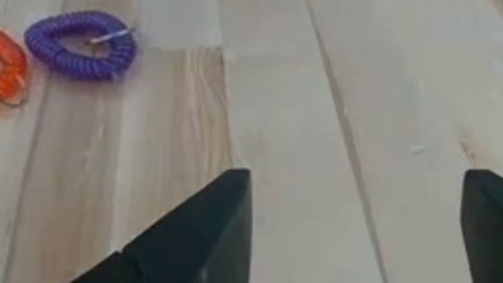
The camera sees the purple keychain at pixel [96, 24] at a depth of 12.1 inches.
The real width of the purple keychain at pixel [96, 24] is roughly 2.0 inches.
